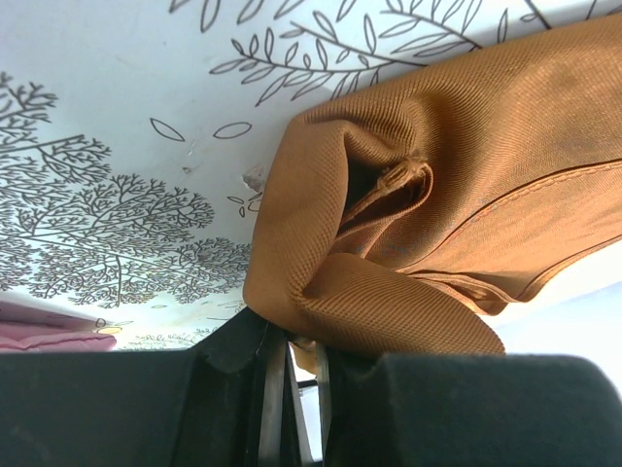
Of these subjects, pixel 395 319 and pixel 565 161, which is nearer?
pixel 395 319

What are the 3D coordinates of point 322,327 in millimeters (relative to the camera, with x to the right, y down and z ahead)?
(4, 20, 83)

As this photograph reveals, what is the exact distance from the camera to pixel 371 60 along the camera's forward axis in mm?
68

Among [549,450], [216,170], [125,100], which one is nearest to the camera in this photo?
[549,450]

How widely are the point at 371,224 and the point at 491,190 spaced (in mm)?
46

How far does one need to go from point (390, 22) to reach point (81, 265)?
0.097 metres

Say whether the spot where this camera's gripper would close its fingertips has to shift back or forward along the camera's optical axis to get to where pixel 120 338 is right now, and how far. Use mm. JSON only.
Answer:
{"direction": "forward", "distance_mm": 20}

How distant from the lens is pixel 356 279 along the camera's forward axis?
0.083 meters

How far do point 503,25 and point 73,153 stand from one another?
0.270 ft

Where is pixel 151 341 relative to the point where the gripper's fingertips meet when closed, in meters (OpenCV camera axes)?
(-0.073, 0.033, 0.036)

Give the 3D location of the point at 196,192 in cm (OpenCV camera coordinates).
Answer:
(-2.5, -1.1, 9.0)

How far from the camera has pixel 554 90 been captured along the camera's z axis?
86 mm

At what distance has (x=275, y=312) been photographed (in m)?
0.089

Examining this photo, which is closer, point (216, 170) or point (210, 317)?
point (216, 170)

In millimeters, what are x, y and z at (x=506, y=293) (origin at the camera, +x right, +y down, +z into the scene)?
(124, 34, 230)

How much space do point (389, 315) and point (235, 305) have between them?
10.4 centimetres

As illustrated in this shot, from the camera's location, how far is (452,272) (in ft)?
0.587

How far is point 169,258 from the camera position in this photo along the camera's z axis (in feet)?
0.376

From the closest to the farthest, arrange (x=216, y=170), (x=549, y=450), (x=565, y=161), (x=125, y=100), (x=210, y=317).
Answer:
(x=549, y=450) → (x=125, y=100) → (x=216, y=170) → (x=565, y=161) → (x=210, y=317)

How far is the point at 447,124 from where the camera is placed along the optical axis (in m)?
0.085

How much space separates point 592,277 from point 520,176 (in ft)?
1.143

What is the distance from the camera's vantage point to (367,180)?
0.094m

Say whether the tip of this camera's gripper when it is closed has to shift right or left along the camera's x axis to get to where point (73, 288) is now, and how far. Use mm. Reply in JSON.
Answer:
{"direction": "left", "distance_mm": 69}

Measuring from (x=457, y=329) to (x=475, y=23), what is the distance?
5.8 cm

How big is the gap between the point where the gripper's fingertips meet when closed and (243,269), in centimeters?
2.4

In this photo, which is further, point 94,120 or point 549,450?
point 94,120

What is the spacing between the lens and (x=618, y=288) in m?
0.513
